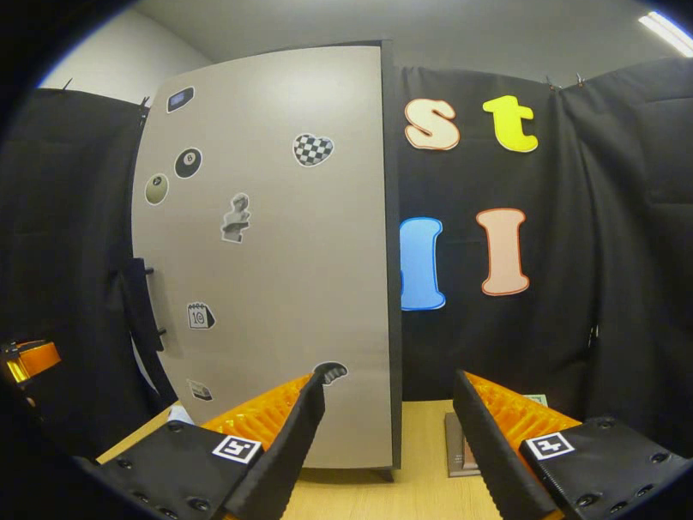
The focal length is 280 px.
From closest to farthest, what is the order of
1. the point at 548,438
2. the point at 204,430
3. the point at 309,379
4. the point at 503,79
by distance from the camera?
the point at 548,438, the point at 204,430, the point at 309,379, the point at 503,79

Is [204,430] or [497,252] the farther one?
[497,252]

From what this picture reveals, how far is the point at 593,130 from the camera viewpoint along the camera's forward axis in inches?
22.31

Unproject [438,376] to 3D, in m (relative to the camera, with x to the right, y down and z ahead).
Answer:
(0.293, 0.438, 0.794)

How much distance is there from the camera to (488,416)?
0.283 feet

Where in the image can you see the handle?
(140, 303)

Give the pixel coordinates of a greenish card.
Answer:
(534, 397)

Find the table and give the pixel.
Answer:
[366,514]

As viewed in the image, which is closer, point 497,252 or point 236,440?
point 236,440

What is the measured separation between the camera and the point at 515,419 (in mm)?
80

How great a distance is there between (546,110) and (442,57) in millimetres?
506

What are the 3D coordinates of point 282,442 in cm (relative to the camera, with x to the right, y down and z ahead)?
(-2.7, 7.7, 8.1)

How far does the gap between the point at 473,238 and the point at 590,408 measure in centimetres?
80.5

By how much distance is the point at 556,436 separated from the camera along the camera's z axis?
0.055 metres

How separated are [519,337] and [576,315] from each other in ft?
0.748

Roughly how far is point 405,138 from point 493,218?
1.311ft

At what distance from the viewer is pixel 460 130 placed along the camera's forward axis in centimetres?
76.6

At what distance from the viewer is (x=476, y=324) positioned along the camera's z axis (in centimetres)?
78.4

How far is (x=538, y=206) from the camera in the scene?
75.6cm

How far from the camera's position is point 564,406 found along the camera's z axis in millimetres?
627
